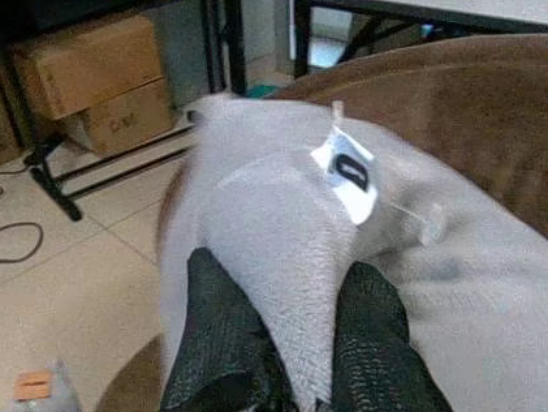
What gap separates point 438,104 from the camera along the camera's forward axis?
23.12 inches

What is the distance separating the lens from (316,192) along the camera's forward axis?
0.08m

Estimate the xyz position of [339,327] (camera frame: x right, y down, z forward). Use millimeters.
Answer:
(8, 15, 63)

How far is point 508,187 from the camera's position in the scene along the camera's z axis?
0.55 m

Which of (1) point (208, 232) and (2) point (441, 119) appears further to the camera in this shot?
(2) point (441, 119)

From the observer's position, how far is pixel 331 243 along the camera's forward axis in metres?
0.07

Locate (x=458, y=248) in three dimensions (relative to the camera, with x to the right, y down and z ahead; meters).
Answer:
(0.041, 0.009, 0.118)

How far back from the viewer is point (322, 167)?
8.6 cm

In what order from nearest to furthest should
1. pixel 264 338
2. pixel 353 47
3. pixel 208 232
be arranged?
1. pixel 264 338
2. pixel 208 232
3. pixel 353 47

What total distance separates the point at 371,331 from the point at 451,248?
62mm

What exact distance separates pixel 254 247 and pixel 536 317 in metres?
0.07

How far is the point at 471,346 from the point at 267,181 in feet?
0.18

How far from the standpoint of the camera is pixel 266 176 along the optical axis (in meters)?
0.09

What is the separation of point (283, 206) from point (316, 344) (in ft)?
0.07

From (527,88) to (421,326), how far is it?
513 millimetres

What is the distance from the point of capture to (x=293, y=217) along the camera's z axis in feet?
0.24

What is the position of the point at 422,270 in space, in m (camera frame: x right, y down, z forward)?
(0.033, 0.015, 0.120)

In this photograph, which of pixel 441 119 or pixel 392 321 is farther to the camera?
pixel 441 119

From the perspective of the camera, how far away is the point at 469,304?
0.11 m

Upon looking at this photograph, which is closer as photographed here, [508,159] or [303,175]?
[303,175]

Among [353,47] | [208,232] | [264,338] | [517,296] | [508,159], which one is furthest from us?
[353,47]

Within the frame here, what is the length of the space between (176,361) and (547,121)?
21.89 inches

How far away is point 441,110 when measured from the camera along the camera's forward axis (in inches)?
23.01
